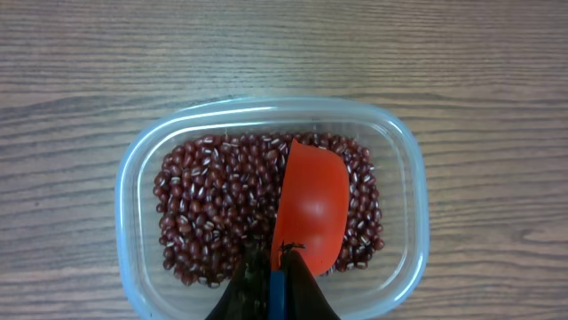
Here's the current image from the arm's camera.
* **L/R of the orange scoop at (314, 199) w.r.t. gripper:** Right.
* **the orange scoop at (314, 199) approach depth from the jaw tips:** 3 centimeters.
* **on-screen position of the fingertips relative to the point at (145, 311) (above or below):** Above.
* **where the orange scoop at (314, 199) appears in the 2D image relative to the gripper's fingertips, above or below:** Above.
